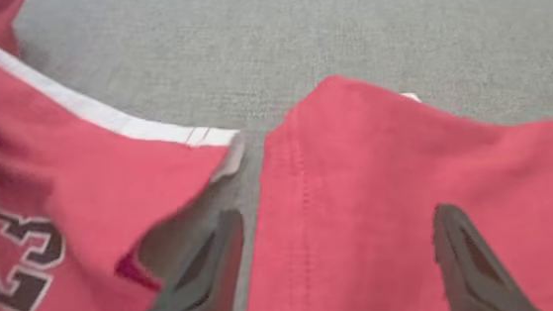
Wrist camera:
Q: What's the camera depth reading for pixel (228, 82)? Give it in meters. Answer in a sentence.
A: The z-distance from the camera to pixel (228, 82) is 0.213 metres.
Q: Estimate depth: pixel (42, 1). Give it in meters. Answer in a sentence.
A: Pixel (42, 1) appears at a camera distance of 0.267 metres.
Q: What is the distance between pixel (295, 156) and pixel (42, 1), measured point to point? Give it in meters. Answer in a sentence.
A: The Euclidean distance from pixel (295, 156) to pixel (42, 1) measures 0.179 metres.
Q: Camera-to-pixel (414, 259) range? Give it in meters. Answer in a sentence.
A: The estimated depth of pixel (414, 259) from the camera is 0.150 metres.
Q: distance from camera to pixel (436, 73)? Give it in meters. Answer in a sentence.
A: The distance between the lens and pixel (436, 73) is 0.215 metres.
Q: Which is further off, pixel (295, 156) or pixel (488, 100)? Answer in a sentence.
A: Checking pixel (295, 156) against pixel (488, 100), the farther from the camera turns out to be pixel (488, 100).
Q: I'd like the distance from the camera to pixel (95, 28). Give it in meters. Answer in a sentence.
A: In camera coordinates, pixel (95, 28) has a depth of 0.247 metres.
